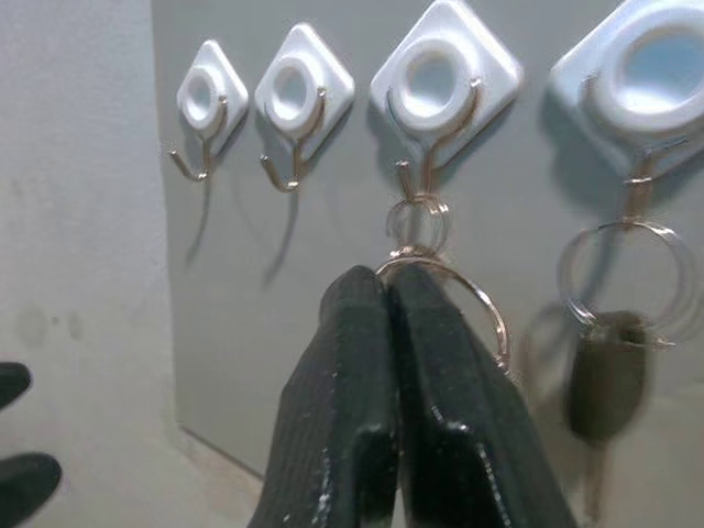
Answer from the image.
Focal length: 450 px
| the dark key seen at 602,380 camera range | 4.6 inches |
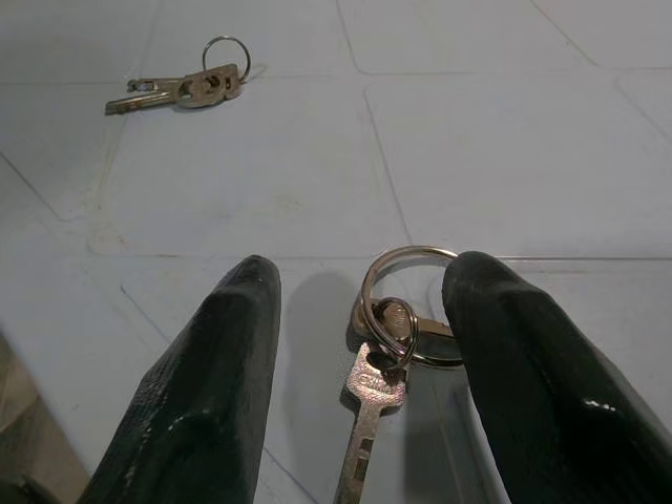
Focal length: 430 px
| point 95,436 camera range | 3.8 inches |
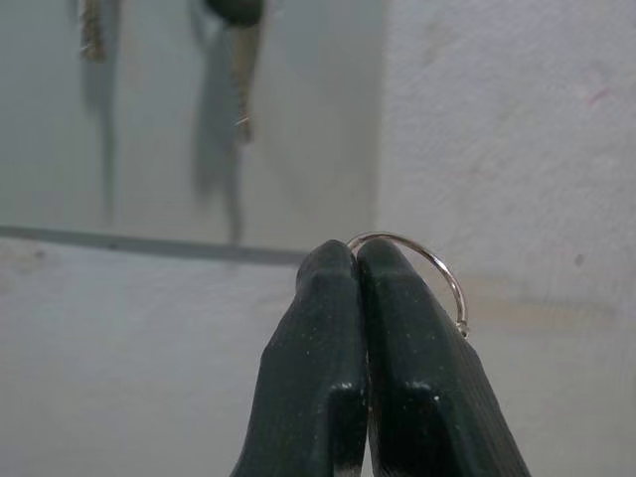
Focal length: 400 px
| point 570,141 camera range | 6.8 inches |
